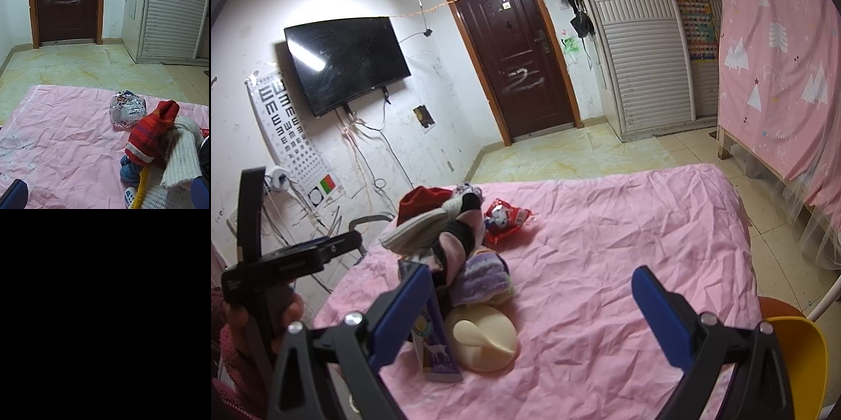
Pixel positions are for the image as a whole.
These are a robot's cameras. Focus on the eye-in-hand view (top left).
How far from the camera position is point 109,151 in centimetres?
26.7

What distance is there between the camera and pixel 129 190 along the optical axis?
0.205m

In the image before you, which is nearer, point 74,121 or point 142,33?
point 74,121

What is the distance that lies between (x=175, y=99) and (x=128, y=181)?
5.207 feet

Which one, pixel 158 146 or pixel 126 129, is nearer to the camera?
pixel 158 146

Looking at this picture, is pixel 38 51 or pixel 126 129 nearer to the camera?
pixel 126 129

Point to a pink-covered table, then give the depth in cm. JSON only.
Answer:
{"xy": [59, 163], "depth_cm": 24.4}

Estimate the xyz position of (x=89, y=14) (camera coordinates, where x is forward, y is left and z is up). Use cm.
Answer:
(235.1, 19.3, 116.2)

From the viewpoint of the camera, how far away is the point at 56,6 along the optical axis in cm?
221.6

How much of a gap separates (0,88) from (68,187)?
5.950 ft

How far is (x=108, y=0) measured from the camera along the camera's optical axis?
224.3 centimetres

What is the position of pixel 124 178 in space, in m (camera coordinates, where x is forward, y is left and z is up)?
(0.222, -0.024, -0.087)

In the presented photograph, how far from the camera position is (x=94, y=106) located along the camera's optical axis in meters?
0.337

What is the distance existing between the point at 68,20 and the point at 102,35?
51.1 centimetres

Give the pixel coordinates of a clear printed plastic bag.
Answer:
[128, 109]

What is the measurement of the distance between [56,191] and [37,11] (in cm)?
250.2

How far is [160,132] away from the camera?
0.576ft

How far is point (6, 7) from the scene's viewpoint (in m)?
2.023

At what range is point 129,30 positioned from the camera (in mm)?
2236
